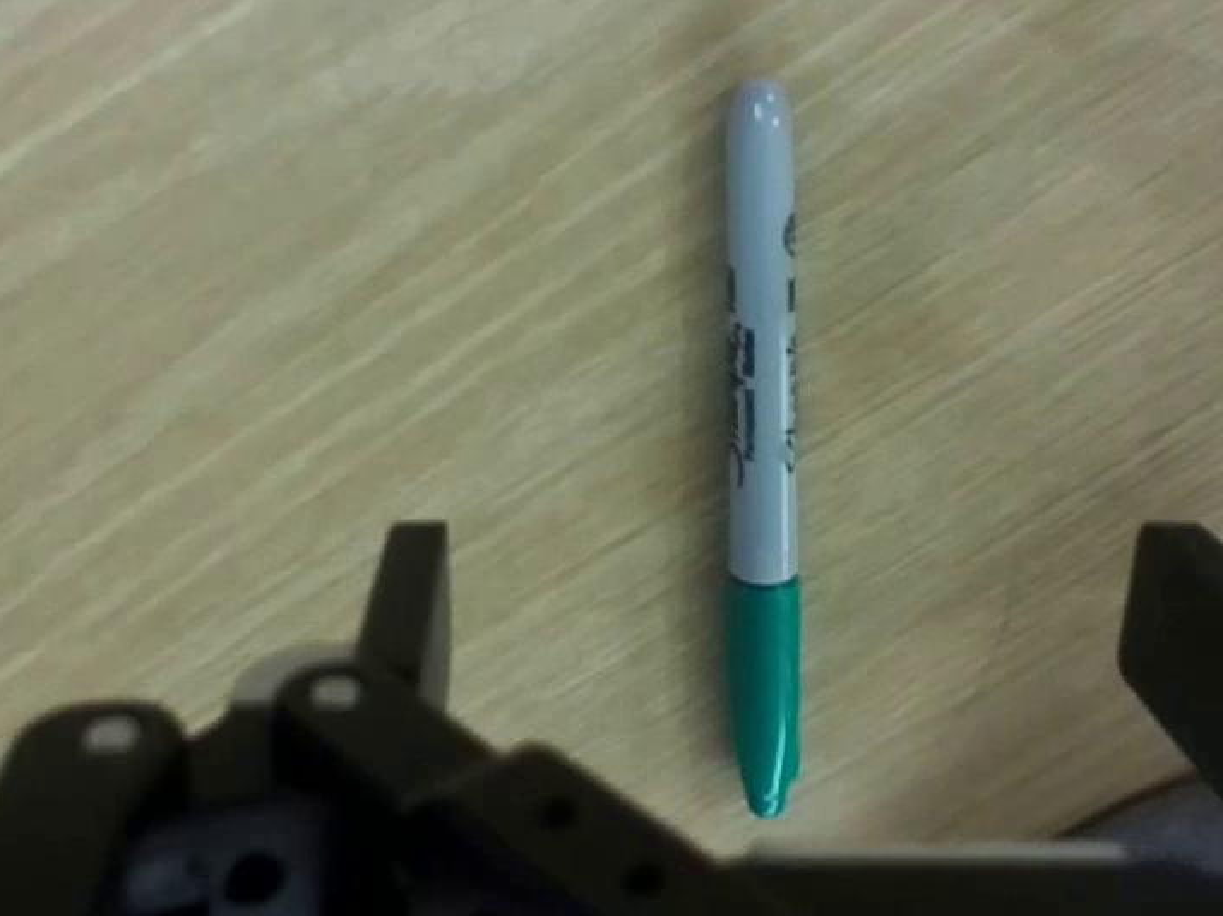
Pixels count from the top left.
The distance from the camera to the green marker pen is 8.7 in.
